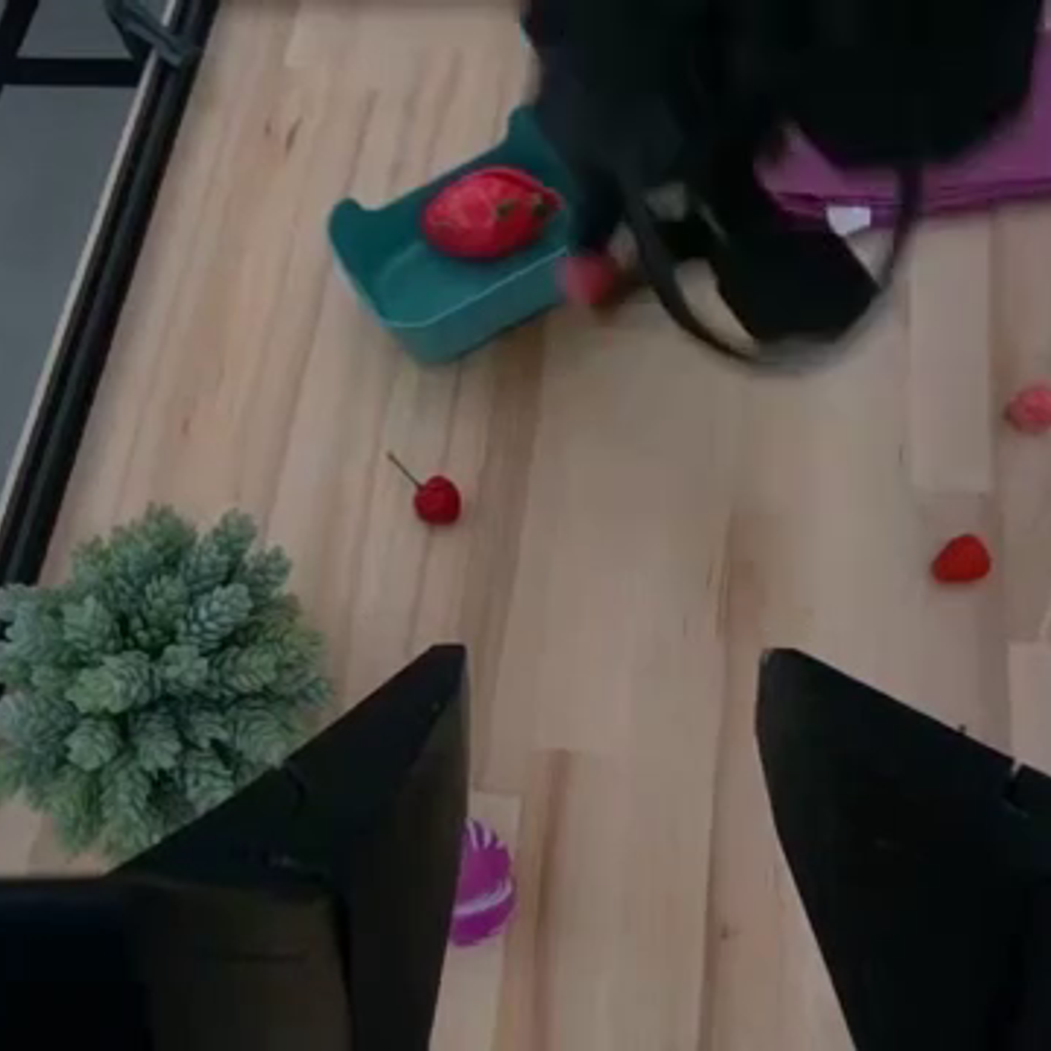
Say the depth of the spiky green ball. A rough figure will do. Use a full sentence.
Answer:
The distance between the lens and the spiky green ball is 37 cm.
Would the larger red fruit make it through a 3 cm-wide passage?
Answer:
no
longest dimension the larger red fruit
A rough figure will do. Use a full sentence.
Answer:
Along its longest axis, the larger red fruit measures 7 cm.
Along the viewing direction, how far away is the stemmed cherry? A rough figure will do. Use a full sentence.
Answer:
The stemmed cherry has a depth from the camera of 51 cm.
